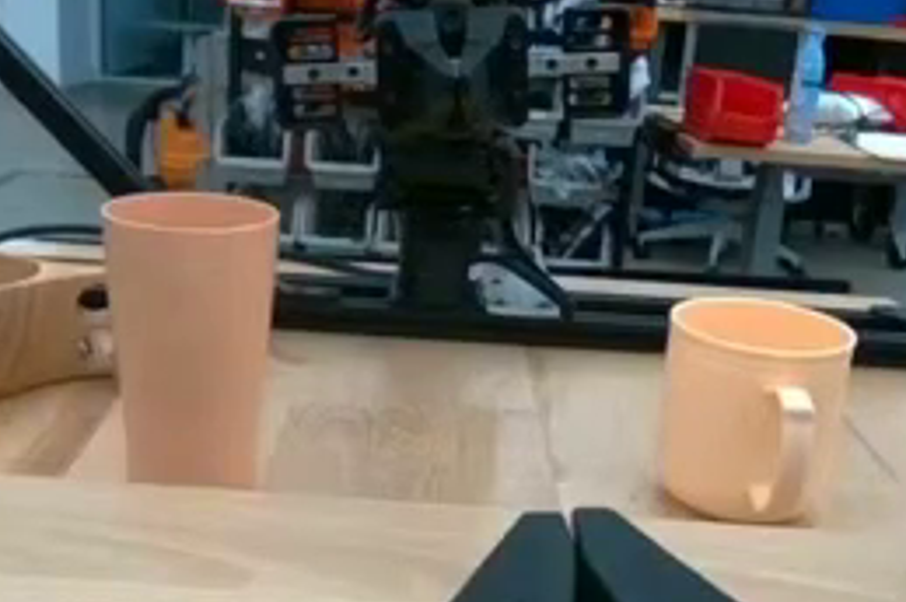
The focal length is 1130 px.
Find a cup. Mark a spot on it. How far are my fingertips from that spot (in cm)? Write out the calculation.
Where the fingertips would meet: pixel (560, 558), depth ≈ 10.9 cm
Cup: pixel (764, 481), depth ≈ 50.5 cm
Forward = object depth - fingertip depth = 50.5 - 10.9 = 39.6 cm
Right of the fingertips ≈ 12.9 cm
Down from the fingertips ≈ 3.3 cm
Distance = √(forward² + right² + down²) = √(39.6² + 12.9² + 3.3²) = 41.8 cm
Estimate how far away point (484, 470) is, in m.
0.569
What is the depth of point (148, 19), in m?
4.855
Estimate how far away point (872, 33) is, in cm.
392.0
